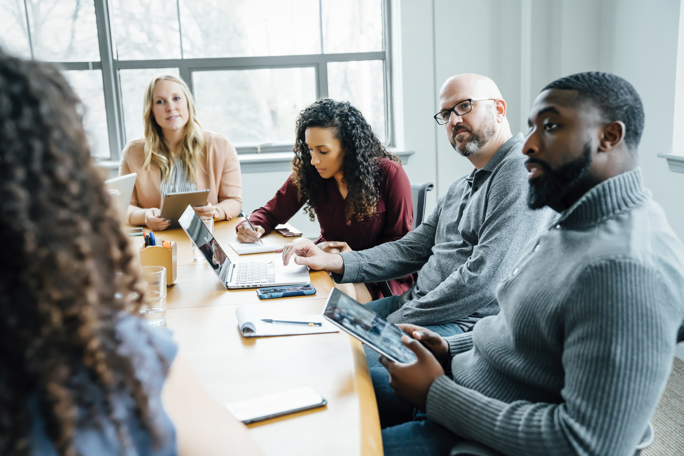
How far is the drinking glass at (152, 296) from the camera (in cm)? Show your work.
Opposite edges: (154, 266), (153, 326)
True span ≈ 13.7 cm
Span in pixels = √((154 − 153)² + (326 − 266)²) = 60 px
Focal length ≈ 510 px
Distance from the camera = focal length × true span ÷ span in pixels = 510 × 13.7 ÷ 60 = 116.5 cm
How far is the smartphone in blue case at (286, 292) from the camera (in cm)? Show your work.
Opposite edges: (257, 294), (315, 288)
True span ≈ 15.8 cm
Span in pixels = √((315 − 257)² + (294 − 288)²) = 58 px
Distance from the camera = focal length × true span ÷ span in pixels = 510 × 15.8 ÷ 58 = 138.9 cm
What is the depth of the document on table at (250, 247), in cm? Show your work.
Opposite edges: (230, 246), (278, 247)
True span ≈ 18.6 cm
Span in pixels = √((278 − 230)² + (247 − 246)²) = 48 px
Distance from the camera = focal length × true span ÷ span in pixels = 510 × 18.6 ÷ 48 = 197.6 cm
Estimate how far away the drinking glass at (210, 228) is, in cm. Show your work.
Opposite edges: (208, 217), (194, 260)
True span ≈ 16.8 cm
Span in pixels = √((208 − 194)² + (260 − 217)²) = 45 px
Distance from the camera = focal length × true span ÷ span in pixels = 510 × 16.8 ÷ 45 = 190.4 cm
